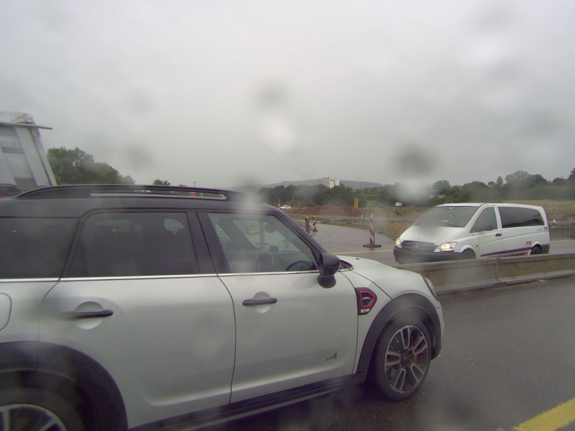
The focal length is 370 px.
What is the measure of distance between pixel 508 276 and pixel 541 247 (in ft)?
13.8

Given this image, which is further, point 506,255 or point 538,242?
point 538,242

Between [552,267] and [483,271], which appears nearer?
[483,271]

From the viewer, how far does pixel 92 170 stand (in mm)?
7597

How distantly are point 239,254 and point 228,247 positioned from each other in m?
0.14

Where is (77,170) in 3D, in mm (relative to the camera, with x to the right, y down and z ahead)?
(-4247, -880, 7366)

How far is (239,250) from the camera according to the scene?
8.07 ft

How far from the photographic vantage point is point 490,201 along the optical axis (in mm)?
10256

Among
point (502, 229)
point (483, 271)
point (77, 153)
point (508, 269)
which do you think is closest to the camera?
point (77, 153)

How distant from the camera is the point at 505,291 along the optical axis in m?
8.11

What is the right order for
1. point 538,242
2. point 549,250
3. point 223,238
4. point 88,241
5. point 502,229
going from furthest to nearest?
point 538,242 → point 502,229 → point 549,250 → point 223,238 → point 88,241

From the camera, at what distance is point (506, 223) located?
1048 cm

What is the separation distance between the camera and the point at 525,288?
8017 millimetres

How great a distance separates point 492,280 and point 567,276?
131 inches

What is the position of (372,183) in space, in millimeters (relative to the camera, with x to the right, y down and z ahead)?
(3956, -1437, 17758)

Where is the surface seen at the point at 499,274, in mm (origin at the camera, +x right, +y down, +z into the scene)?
(4614, 1227, 8349)

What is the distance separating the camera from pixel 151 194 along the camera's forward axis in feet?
7.54

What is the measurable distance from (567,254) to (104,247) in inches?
466

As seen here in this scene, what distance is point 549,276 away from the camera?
9537 millimetres

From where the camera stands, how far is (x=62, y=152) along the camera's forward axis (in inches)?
287

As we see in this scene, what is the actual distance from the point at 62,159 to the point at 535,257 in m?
10.9

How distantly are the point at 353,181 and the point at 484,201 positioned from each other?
7895 millimetres
